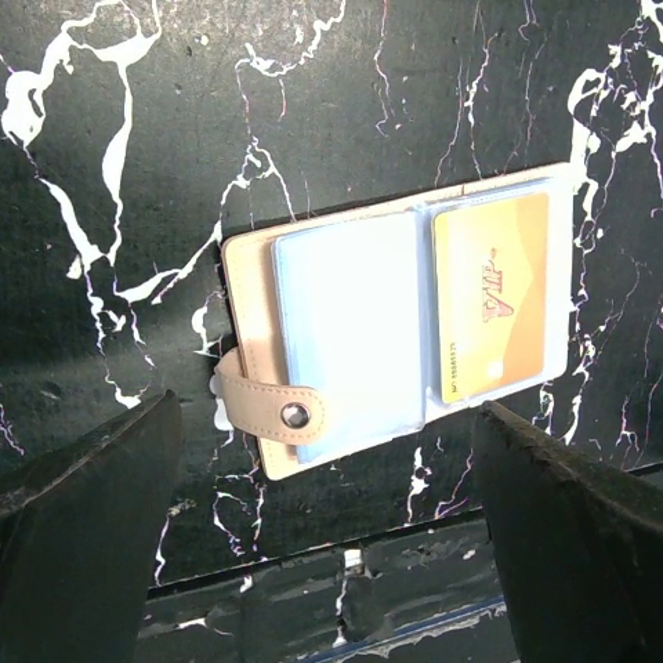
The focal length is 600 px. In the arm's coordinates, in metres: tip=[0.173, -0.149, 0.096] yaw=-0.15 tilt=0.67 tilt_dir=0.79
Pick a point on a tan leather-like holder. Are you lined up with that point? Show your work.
Tan leather-like holder: at (279, 410)
Spot straight below the gripper: (235, 319)
Gap right in the image ≈ 0.006 m
Gap up in the image ≈ -0.024 m
Image right, in the arm's axes = (cos(yaw), sin(yaw)) = (cos(-0.15), sin(-0.15)) = (0.989, -0.149)
Image up, in the arm's axes = (-sin(yaw), cos(yaw)) = (0.149, 0.989)
Move = gap right × image right + gap up × image up = 0.006 × (0.989, -0.149) + (-0.024) × (0.149, 0.989) = (0.002, -0.025) m
New position = tip + move = (0.173, -0.149) + (0.002, -0.025) = (0.175, -0.174) m
Distance to move = √(0.002² + (-0.025)²) = 0.025 m
Lined up (within 0.02 m)? 0.025 ≥ 0.02, so no
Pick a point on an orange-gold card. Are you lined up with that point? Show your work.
Orange-gold card: at (486, 235)
Spot straight below the gripper: (235, 319)
Gap right in the image ≈ 0.105 m
Gap up in the image ≈ 0.024 m
Image right, in the arm's axes = (cos(yaw), sin(yaw)) = (cos(-0.15), sin(-0.15)) = (0.989, -0.149)
Image up, in the arm's axes = (-sin(yaw), cos(yaw)) = (0.149, 0.989)
Move = gap right × image right + gap up × image up = 0.105 × (0.989, -0.149) + 0.024 × (0.149, 0.989) = (0.107, 0.008) m
New position = tip + move = (0.173, -0.149) + (0.107, 0.008) = (0.280, -0.141) m
Distance to move = √(0.107² + 0.008²) = 0.107 m
Lined up (within 0.02 m)? 0.107 ≥ 0.02, so no
